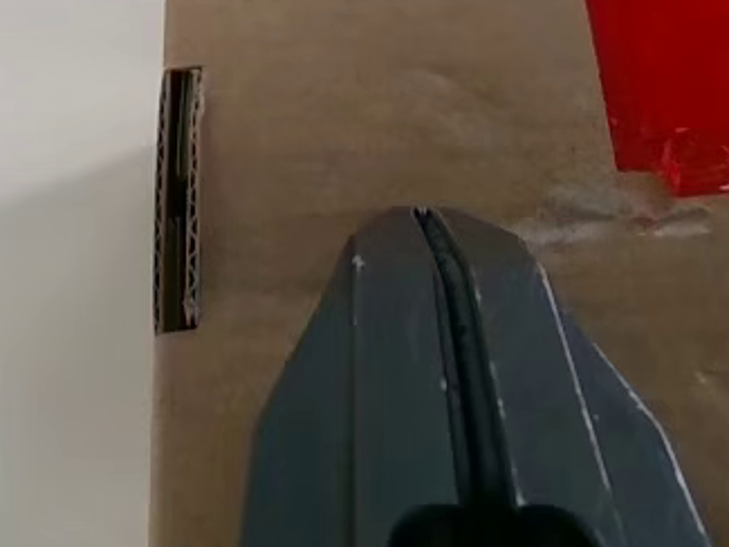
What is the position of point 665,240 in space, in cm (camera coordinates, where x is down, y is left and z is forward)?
(-0.4, -3.5, 10.4)

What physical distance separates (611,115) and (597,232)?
0.051 feet

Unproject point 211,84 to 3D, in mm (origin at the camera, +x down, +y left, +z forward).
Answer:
(-23, 19, 108)

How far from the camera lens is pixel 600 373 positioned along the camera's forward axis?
0.068 m

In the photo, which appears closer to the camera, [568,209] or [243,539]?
[243,539]

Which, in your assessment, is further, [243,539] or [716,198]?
[716,198]

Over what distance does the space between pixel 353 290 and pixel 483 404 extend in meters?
0.014

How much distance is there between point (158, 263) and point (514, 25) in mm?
56

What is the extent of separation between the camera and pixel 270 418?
2.49 inches

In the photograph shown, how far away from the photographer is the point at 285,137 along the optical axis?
108 mm

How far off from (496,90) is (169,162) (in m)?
0.042

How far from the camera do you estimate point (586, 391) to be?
6.6 centimetres

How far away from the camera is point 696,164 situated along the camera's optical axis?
10.4 centimetres

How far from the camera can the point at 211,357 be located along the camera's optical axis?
0.308 ft

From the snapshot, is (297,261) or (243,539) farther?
(297,261)

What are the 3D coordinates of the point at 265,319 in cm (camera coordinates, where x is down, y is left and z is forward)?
(0.5, 1.1, 9.7)

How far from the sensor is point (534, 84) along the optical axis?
112mm

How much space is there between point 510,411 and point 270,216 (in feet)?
0.155

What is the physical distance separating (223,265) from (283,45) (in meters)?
0.032

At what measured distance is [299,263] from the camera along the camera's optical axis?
0.330 ft

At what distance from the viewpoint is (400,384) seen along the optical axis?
65 mm
